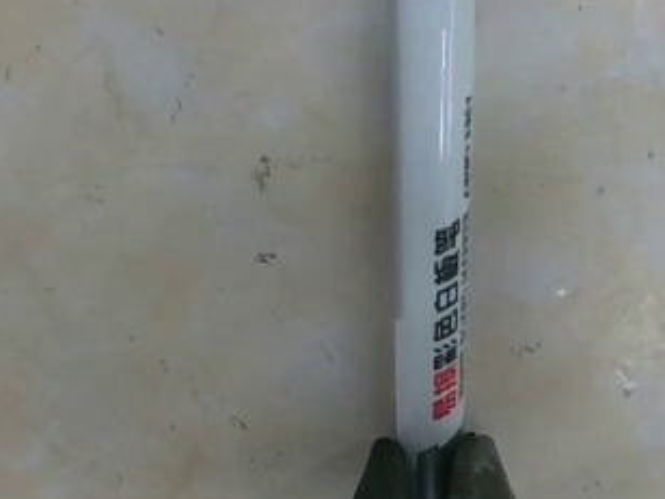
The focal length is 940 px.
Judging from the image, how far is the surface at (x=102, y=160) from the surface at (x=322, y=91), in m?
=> The distance is about 0.03 m.
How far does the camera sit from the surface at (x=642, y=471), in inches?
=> Its depth is about 6 in.
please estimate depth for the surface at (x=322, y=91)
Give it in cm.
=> Close to 13 cm.
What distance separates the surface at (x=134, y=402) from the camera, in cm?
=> The depth is 15 cm.
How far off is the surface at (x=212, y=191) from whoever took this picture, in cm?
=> It's 14 cm away.
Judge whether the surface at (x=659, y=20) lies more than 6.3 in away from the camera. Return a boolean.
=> False
